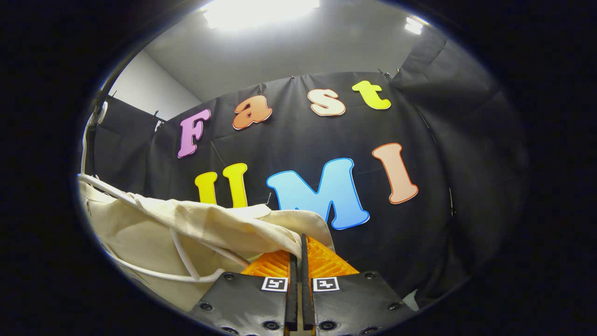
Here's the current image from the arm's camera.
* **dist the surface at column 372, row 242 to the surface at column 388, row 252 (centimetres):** 12.3
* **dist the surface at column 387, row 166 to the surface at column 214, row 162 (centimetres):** 85.1
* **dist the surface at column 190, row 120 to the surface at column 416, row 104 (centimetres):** 152.7
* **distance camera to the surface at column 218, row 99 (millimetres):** 810
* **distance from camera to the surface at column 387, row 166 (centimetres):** 60.4
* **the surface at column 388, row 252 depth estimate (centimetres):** 50.4
